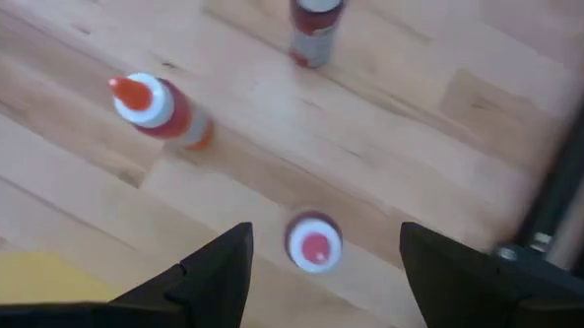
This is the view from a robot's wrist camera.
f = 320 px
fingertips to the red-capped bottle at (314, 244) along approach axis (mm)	56
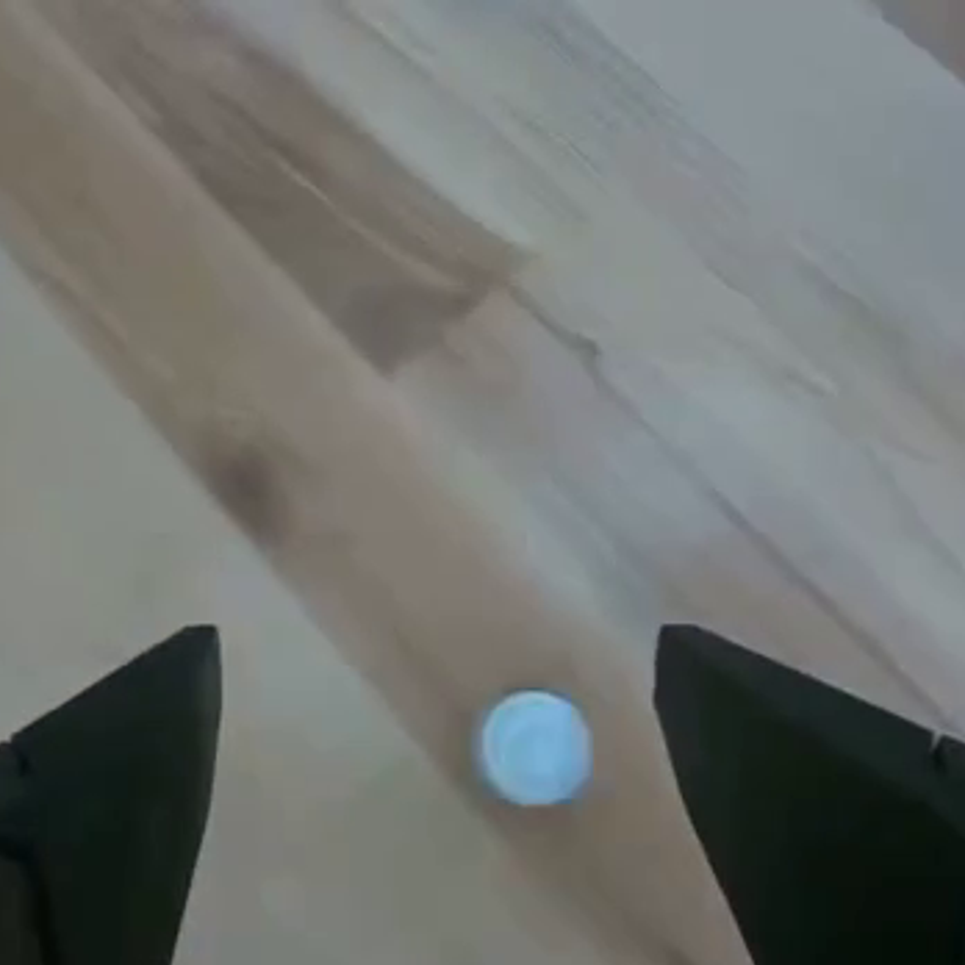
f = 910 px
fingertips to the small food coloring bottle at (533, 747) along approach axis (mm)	18
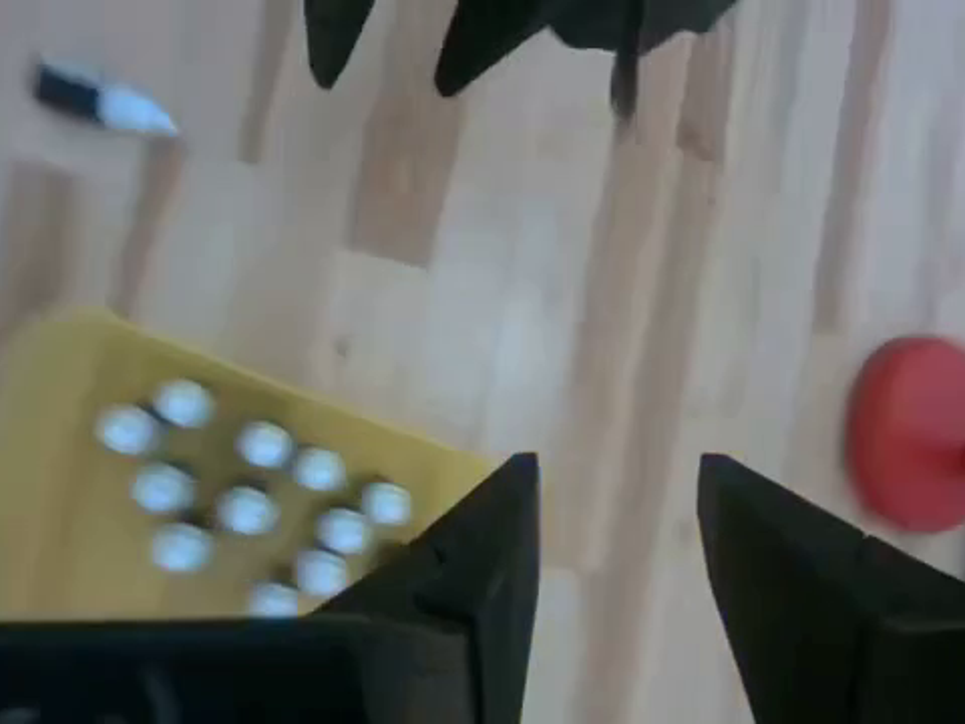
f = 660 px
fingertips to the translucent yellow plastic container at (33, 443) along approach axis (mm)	142
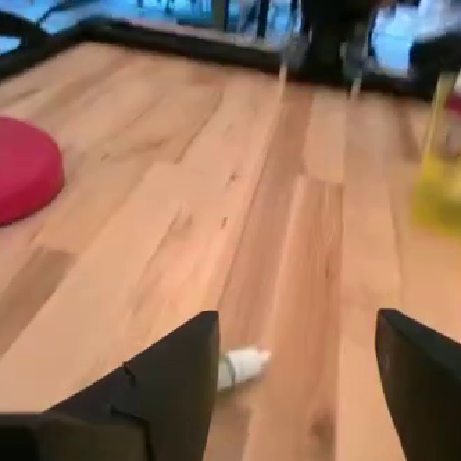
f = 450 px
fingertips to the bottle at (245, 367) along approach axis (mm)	102
